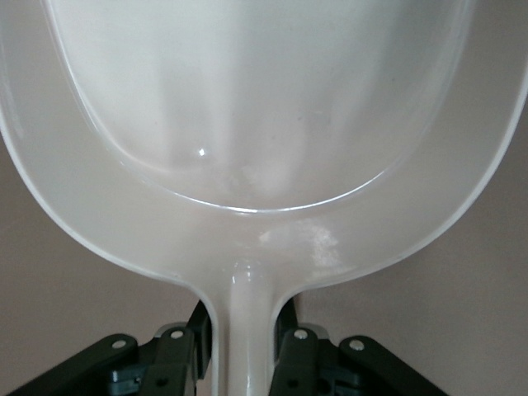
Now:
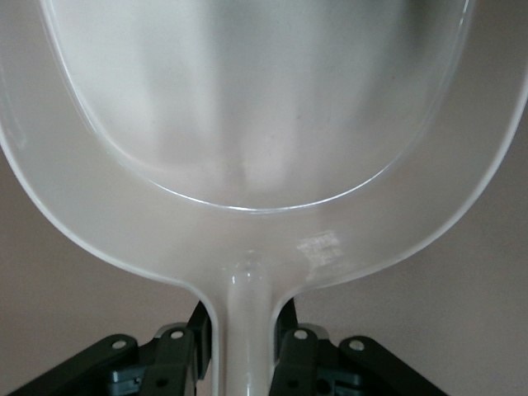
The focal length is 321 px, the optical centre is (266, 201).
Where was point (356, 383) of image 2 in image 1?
on the gripper
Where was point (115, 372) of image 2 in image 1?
on the gripper
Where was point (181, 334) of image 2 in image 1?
on the gripper
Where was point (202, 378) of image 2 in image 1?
on the gripper
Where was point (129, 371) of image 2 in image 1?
on the gripper
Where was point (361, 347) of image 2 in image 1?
on the gripper
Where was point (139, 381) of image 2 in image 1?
on the gripper
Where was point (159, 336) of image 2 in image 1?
on the gripper
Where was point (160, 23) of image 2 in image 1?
out of view
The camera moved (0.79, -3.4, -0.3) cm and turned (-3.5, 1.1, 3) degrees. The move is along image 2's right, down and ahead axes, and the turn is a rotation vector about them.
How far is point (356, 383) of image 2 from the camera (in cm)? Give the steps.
Match in image 1: it moves with the camera, so can't triangulate
Depth by eye ≈ 10.3 cm
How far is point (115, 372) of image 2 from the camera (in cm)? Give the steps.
Match in image 1: it moves with the camera, so can't triangulate
Depth by eye ≈ 10.2 cm
